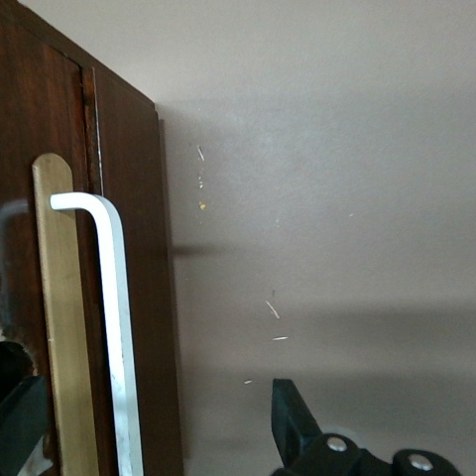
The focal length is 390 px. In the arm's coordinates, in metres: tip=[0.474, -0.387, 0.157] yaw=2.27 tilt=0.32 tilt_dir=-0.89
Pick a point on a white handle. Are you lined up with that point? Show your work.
White handle: pixel (113, 337)
Spot straight below the gripper: (233, 300)
Offset right in the image ≈ -0.026 m
Offset up in the image ≈ 0.018 m, ignoring height (the point only appears below the landing spot because of the viewpoint)
Image right, in the arm's axes = (cos(yaw), sin(yaw)) = (cos(2.27), sin(2.27)) = (-0.644, 0.765)
Image up, in the arm's axes = (-sin(yaw), cos(yaw)) = (-0.765, -0.644)
Move = offset right × image right + offset up × image up = -0.026 × (-0.644, 0.765) + 0.018 × (-0.765, -0.644) = (0.003, -0.031) m
Goal = tip + move = (0.474, -0.387) + (0.003, -0.031) = (0.477, -0.418) m
Length of the move = √(0.003² + (-0.031)²) = 0.031 m
Lined up (within 0.02 m)? 0.031 ≥ 0.02, so no
